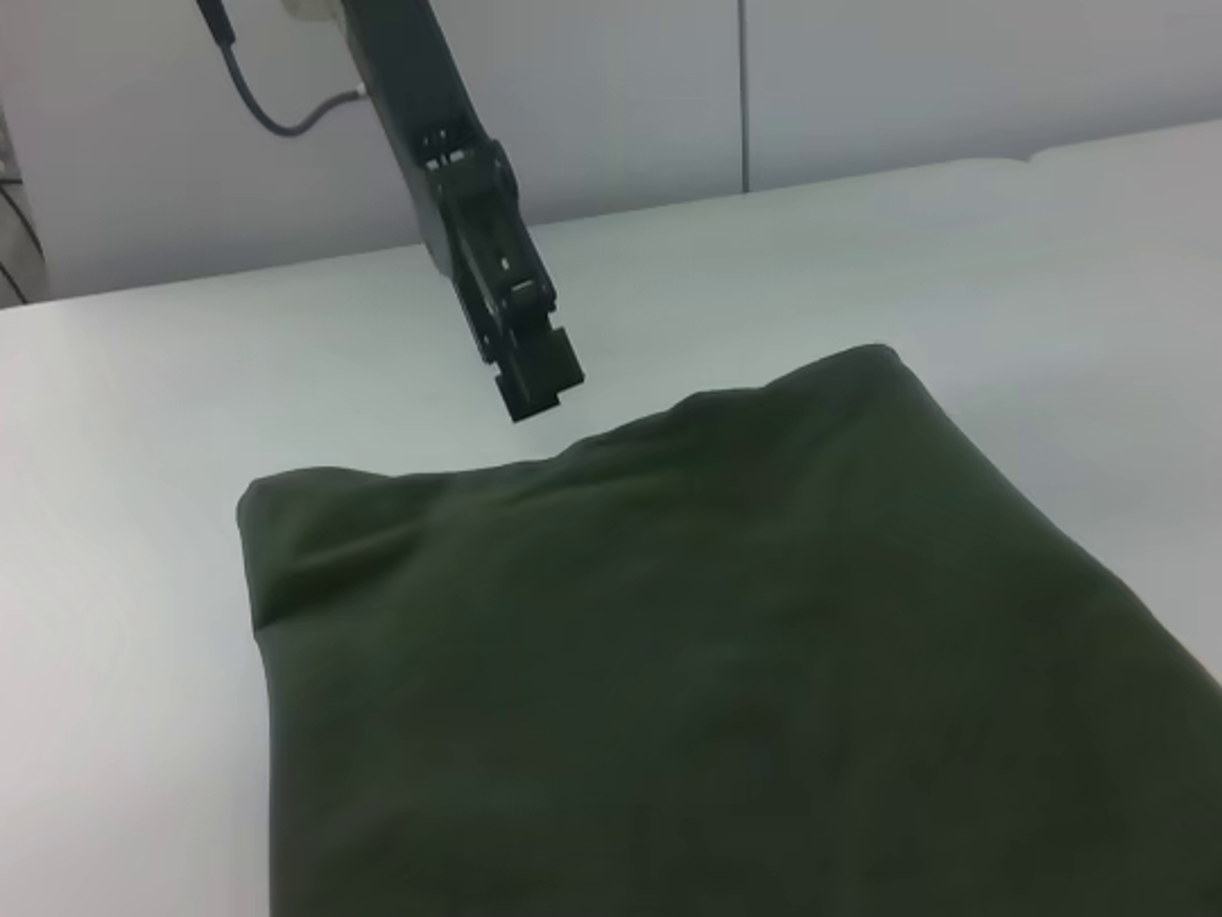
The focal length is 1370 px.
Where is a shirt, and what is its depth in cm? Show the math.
Location: (720, 703)
Edge pixels: (265, 670), (1207, 670)
Apparent span = 1207 - 265 = 942 px
Real span ≈ 25.8 cm
Distance = focal length · real span / apparent span = 1370 · 25.8 / 942 = 37.5 cm
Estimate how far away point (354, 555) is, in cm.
43.7
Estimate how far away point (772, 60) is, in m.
0.788
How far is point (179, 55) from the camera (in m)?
0.718
